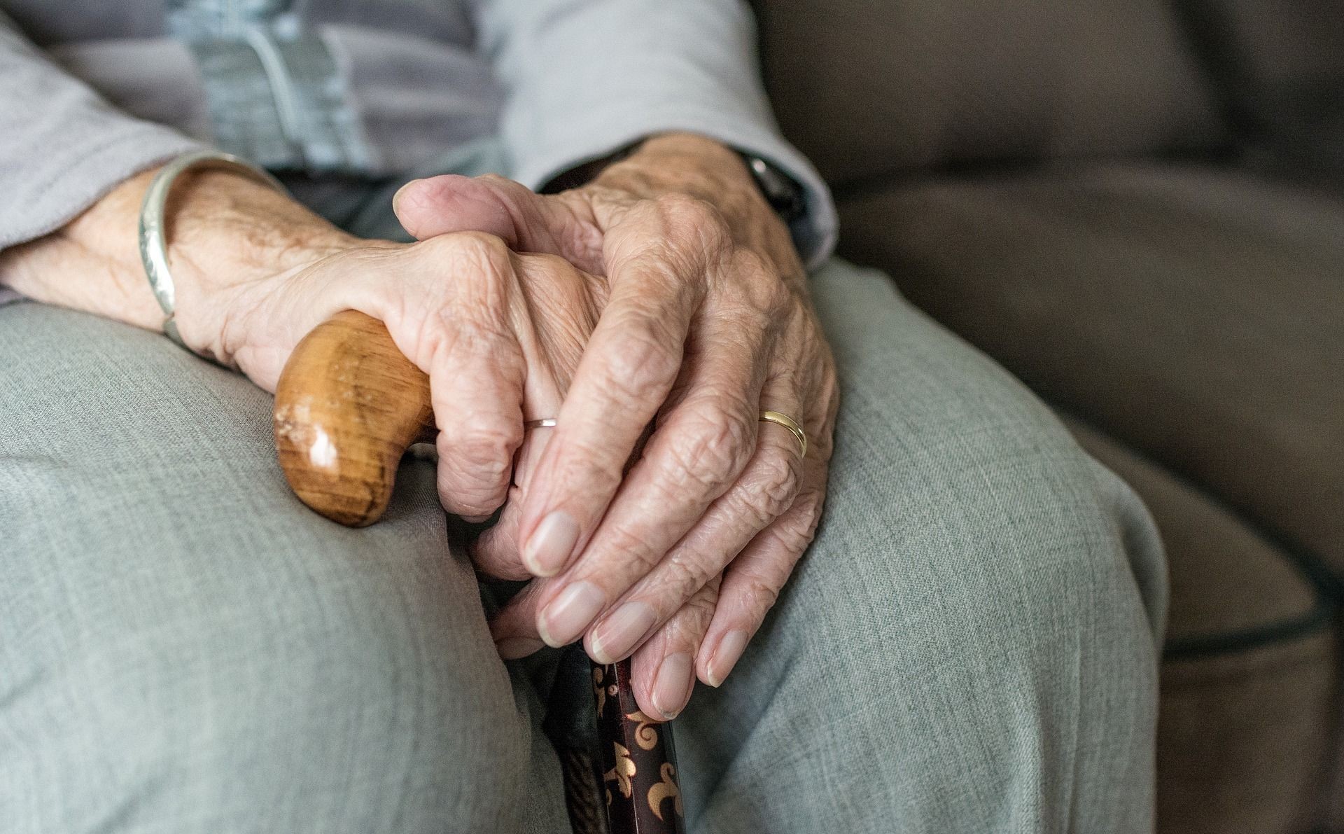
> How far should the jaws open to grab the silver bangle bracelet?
6.2 centimeters.
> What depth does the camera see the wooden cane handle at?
34.0 centimeters.
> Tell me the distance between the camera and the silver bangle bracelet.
42.9 centimeters.
